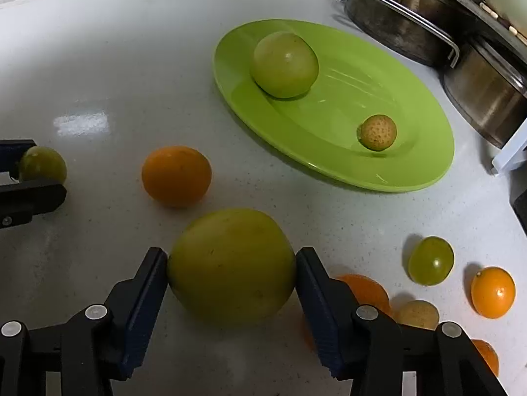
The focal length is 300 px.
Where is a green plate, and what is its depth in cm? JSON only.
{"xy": [414, 148], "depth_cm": 20.8}
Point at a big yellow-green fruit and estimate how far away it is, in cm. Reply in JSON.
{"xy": [232, 267], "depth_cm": 10.0}
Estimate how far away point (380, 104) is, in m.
0.25
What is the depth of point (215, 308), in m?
0.10
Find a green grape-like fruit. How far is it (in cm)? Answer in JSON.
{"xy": [431, 260], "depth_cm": 13.7}
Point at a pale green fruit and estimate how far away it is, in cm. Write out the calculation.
Pixel: (284, 63)
Opposite edges: (255, 46), (313, 85)
Span in the image = sqrt((313 - 255)^2 + (85 - 46)^2) = 70 px
Physical span ≈ 5.0 cm
Depth = focal length * physical span / span in the image = 300 * 5.0 / 70 = 21.4 cm
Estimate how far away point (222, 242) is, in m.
0.10
